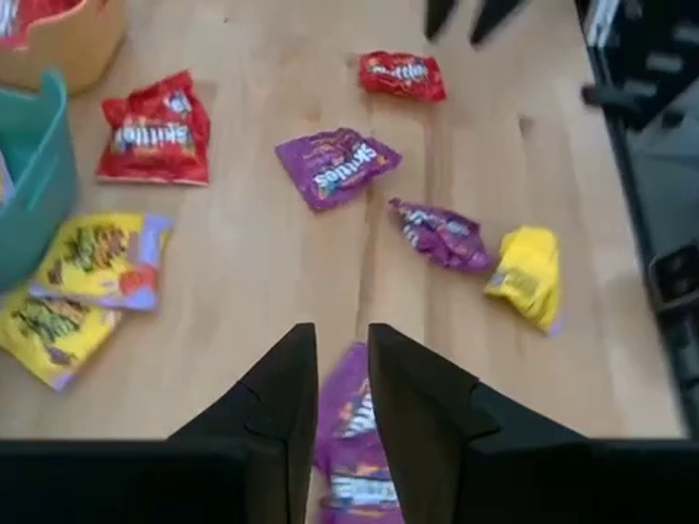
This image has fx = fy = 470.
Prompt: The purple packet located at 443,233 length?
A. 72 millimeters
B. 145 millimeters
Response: A

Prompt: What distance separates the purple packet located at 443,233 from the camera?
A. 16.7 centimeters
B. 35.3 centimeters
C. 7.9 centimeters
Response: B

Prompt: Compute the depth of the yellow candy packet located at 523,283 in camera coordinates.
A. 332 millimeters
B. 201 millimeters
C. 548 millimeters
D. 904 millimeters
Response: A

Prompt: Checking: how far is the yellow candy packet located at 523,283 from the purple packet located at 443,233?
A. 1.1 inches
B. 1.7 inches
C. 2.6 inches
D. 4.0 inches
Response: C

